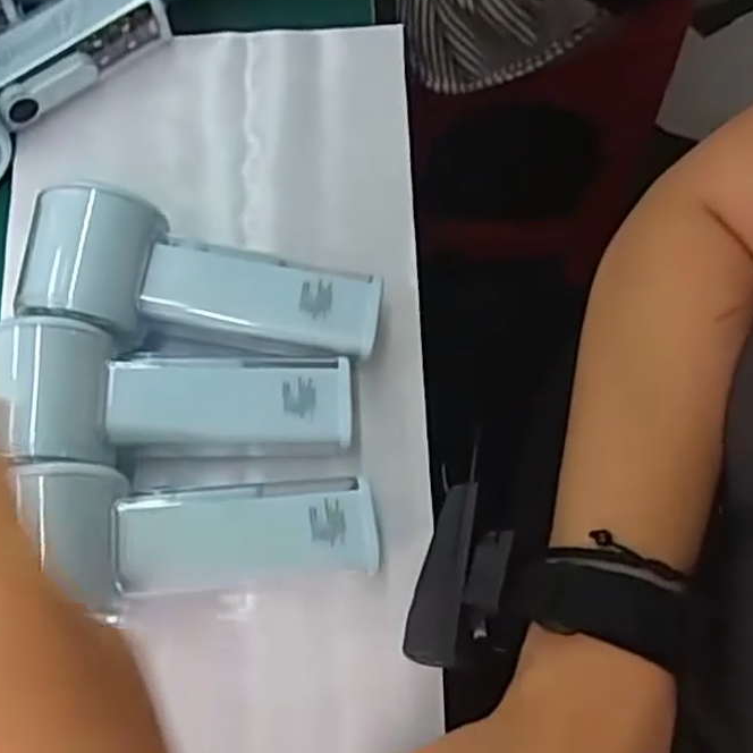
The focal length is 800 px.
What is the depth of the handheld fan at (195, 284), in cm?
34.9
